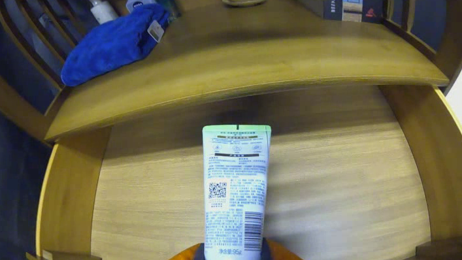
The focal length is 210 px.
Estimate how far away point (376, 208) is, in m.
0.210
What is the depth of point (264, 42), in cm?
20.7
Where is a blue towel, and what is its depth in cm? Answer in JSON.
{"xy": [117, 44], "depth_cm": 21.2}
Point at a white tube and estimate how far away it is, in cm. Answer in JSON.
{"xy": [236, 144], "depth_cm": 12.5}
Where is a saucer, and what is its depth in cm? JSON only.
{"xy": [240, 3], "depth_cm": 28.4}
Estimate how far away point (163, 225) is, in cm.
25.2
